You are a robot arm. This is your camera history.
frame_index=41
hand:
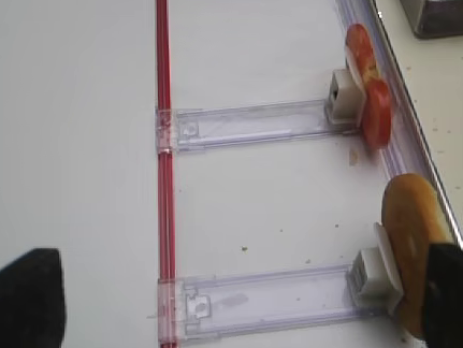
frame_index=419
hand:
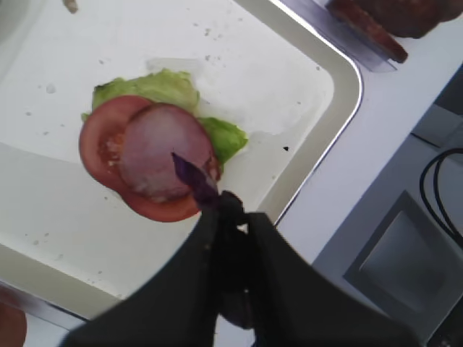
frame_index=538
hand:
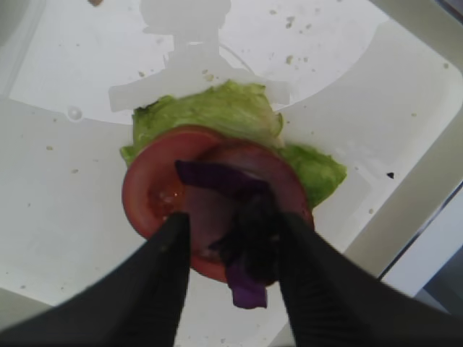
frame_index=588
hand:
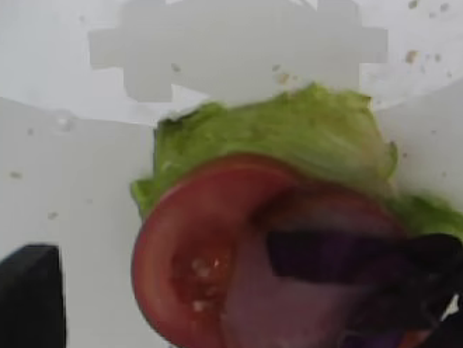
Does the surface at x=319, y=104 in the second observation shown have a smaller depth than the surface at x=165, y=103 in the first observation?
yes
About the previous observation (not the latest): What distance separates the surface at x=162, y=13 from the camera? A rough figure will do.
16 centimetres
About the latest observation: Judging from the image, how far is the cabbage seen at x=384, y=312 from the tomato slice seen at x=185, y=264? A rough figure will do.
6 centimetres
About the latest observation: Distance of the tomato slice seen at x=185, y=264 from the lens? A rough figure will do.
20 centimetres
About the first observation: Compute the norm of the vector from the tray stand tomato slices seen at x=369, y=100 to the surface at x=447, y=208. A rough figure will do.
9 centimetres
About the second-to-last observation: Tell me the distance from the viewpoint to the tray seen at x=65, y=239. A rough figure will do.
20 centimetres
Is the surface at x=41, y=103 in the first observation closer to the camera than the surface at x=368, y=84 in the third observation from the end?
no
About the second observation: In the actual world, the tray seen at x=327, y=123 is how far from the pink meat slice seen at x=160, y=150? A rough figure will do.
12 centimetres
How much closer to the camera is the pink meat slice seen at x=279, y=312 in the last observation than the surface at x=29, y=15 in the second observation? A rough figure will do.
4 centimetres
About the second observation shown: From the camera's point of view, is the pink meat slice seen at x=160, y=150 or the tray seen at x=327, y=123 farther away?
the tray
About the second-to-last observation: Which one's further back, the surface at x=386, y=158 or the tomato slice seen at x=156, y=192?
the surface at x=386, y=158
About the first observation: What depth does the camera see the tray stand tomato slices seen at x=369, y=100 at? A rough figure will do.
35 centimetres
